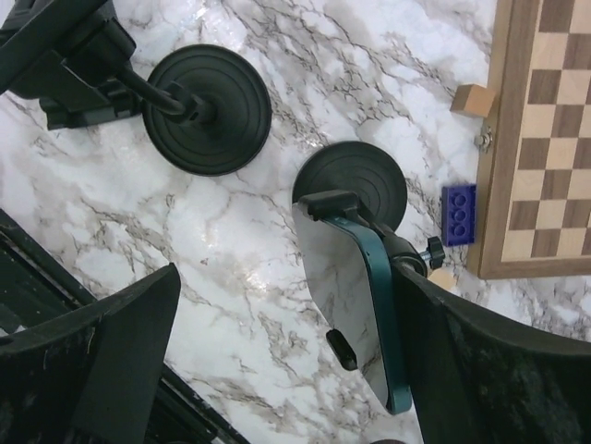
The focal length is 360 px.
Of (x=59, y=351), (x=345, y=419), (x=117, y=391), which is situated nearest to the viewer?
(x=59, y=351)

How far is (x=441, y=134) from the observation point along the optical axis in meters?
0.358

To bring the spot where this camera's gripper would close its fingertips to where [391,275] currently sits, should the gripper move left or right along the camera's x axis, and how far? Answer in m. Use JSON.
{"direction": "right", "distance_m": 0.040}

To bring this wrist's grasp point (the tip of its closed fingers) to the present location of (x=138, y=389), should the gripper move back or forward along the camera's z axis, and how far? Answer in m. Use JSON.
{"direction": "back", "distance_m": 0.039}

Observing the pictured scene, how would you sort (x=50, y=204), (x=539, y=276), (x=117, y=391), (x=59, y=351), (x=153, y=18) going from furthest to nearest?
(x=539, y=276) → (x=50, y=204) → (x=153, y=18) → (x=117, y=391) → (x=59, y=351)

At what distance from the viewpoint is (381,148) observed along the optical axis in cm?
35.4

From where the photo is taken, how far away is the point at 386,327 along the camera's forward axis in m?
0.132

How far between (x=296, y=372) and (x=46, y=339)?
36.4cm

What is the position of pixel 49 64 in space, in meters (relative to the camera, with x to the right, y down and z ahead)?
(-0.159, -0.102, 0.229)

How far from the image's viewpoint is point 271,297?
1.248 feet

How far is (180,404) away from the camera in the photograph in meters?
0.400

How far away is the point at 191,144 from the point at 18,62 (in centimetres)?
20.1

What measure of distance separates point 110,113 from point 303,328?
11.03 inches

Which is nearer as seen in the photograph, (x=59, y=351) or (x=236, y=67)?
(x=59, y=351)

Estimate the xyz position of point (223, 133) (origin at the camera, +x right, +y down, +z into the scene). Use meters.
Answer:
(-0.066, -0.079, 0.317)

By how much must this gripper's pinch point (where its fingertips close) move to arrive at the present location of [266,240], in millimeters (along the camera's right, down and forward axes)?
(-26, -4, 215)

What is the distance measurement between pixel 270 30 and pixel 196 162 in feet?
0.436

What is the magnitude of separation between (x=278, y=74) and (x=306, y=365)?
1.004 ft

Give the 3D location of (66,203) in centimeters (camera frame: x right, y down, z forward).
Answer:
(-21.4, -1.9, 33.3)

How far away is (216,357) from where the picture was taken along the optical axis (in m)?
0.391

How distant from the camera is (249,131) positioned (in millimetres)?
319

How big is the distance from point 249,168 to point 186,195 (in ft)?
0.215

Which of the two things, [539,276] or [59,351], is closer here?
[59,351]

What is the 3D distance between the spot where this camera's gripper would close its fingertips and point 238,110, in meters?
0.207

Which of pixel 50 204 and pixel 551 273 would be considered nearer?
pixel 50 204

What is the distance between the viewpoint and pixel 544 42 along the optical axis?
323 mm

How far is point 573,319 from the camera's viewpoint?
43.6 cm
